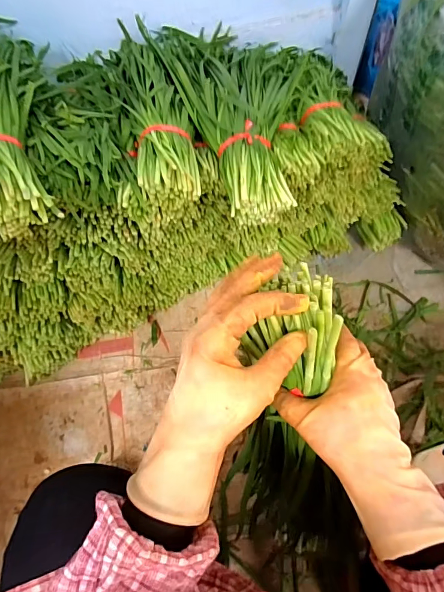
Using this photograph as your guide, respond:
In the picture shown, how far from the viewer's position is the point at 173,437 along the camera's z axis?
0.278m

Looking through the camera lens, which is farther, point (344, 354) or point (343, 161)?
point (343, 161)

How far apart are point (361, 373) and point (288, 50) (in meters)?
0.838

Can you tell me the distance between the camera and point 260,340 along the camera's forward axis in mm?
324

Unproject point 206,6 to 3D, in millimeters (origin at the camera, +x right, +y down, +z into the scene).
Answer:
(-31, -585, 760)

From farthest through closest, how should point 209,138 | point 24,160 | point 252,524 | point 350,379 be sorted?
point 252,524 → point 209,138 → point 24,160 → point 350,379

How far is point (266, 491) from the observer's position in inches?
28.21

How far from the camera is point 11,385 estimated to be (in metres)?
0.827

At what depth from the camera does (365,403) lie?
0.979ft

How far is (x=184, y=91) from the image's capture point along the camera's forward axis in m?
0.661

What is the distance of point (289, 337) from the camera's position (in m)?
0.293

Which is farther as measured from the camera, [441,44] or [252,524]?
[252,524]

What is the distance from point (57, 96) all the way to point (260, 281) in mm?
555

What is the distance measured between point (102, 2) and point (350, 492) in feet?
2.867

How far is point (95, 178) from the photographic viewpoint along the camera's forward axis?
0.583 meters

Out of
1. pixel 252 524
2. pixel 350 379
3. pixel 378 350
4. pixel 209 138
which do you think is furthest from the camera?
pixel 378 350

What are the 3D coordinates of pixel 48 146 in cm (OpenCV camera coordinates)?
(-25.6, -22.0, 55.4)

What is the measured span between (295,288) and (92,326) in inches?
22.12

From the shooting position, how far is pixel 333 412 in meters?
0.304

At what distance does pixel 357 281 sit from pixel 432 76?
41.4 centimetres

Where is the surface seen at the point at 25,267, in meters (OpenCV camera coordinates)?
(-0.348, -0.050, 0.665)

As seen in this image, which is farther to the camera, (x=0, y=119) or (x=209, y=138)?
(x=209, y=138)

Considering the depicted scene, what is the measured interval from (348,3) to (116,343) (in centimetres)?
88.4
